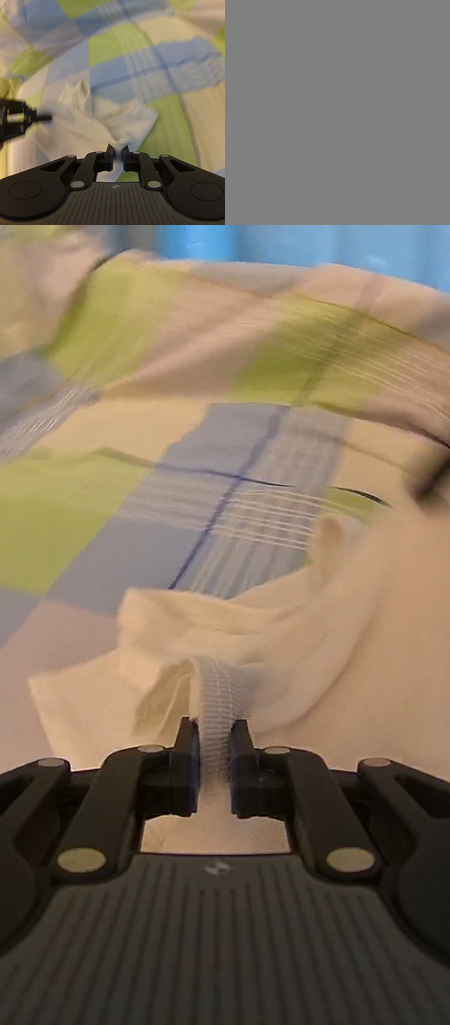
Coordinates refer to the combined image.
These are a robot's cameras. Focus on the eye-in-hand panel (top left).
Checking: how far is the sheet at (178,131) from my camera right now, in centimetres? 17.6 centimetres or so.
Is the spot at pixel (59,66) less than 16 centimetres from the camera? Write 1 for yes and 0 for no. 0
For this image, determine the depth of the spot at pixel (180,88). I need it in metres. Close to 0.202 metres.
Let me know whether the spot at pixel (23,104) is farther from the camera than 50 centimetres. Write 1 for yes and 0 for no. 0
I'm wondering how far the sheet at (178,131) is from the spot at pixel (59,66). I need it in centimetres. Somewhere around 38.8 centimetres.
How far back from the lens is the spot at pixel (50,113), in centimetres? Somewhere near 21.3 centimetres.
